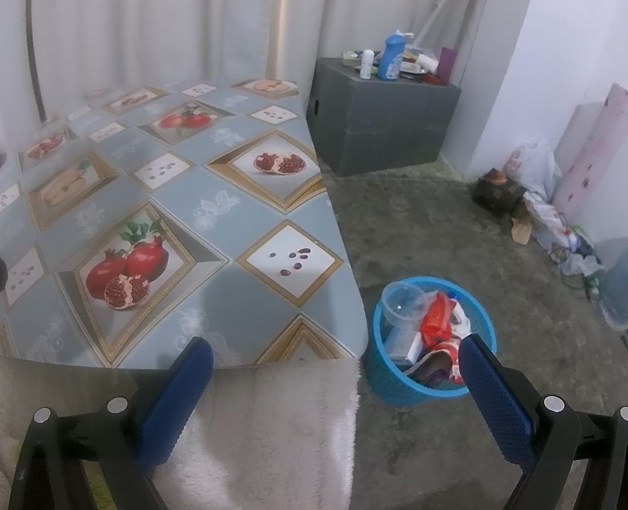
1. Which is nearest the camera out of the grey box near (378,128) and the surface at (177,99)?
Closer: the surface at (177,99)
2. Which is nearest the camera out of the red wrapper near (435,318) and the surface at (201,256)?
Closer: the surface at (201,256)
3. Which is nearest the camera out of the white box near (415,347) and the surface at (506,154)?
Closer: the white box near (415,347)
